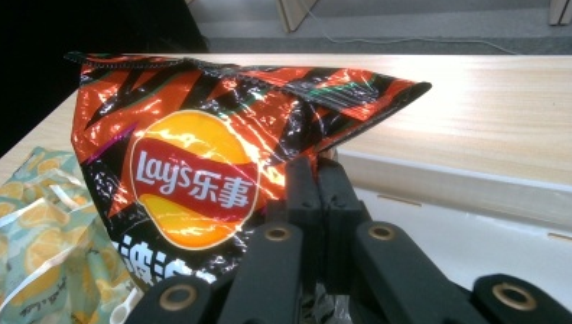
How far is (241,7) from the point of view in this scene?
2156mm

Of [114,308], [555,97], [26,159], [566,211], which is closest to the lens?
[566,211]

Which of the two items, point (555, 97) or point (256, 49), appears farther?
point (256, 49)

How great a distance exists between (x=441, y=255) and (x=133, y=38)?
1517mm

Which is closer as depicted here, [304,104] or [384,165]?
[304,104]

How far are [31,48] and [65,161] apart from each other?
91.5cm

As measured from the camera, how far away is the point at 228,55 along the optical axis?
1.660ft

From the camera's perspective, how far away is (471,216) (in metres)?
0.242

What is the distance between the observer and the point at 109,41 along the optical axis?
1.267 meters

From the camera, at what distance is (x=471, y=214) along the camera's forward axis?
24.3 cm

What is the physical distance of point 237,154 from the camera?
13.2 centimetres

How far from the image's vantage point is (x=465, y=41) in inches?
51.90

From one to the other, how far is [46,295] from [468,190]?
1.013ft

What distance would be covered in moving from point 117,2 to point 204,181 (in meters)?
1.482

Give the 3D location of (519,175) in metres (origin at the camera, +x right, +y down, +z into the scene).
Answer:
(0.186, 0.011, 0.251)

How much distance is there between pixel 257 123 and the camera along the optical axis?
5.38 inches

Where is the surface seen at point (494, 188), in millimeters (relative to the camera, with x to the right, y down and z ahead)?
(147, 19, 223)

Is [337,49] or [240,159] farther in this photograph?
[337,49]

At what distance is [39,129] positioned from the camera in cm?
51.5

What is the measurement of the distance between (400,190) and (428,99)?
0.120 m

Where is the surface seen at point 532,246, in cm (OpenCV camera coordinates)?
(17.0, 5.8, 21.8)

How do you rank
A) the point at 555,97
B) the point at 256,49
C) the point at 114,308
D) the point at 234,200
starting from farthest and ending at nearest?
the point at 256,49 > the point at 555,97 > the point at 114,308 > the point at 234,200

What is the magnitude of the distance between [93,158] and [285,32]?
1.766 m
